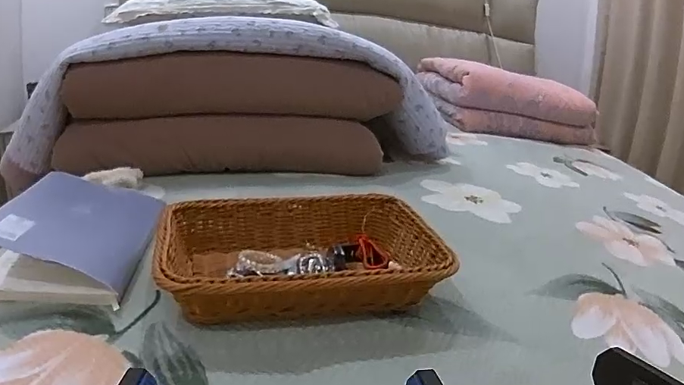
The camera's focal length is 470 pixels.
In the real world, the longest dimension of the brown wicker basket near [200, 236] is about 29 centimeters.
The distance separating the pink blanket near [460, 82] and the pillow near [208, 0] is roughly 85 centimeters.
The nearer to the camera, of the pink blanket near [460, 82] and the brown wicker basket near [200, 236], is the brown wicker basket.
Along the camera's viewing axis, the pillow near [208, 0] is 126 centimeters out.
